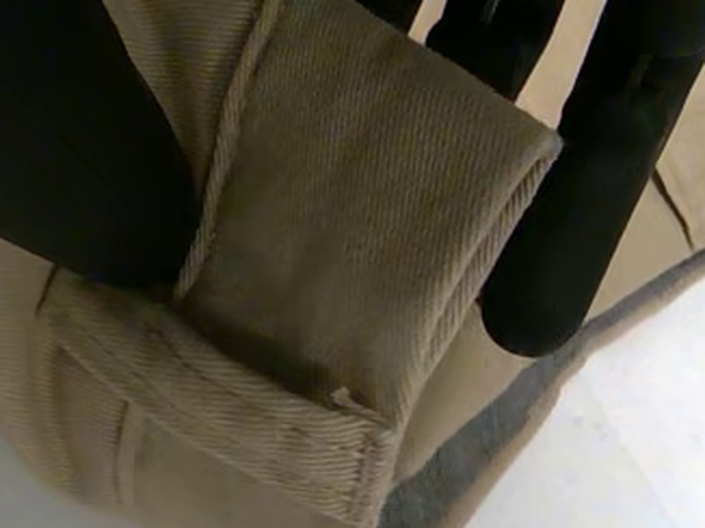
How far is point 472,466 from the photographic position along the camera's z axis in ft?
0.570

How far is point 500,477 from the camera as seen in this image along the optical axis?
17.5cm

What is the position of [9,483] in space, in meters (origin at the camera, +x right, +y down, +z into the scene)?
(-0.051, 0.033, 0.121)

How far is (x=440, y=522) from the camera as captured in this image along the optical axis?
0.161 m

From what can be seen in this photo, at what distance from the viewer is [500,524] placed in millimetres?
170

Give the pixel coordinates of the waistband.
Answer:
[342, 182]

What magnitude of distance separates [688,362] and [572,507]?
73mm

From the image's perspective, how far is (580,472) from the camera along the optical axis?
19.1 cm

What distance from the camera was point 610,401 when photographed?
8.27 inches

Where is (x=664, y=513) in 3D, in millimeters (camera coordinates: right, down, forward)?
(72, 58, 200)

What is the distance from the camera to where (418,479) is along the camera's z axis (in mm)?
166

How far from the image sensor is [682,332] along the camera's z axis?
24.3 cm
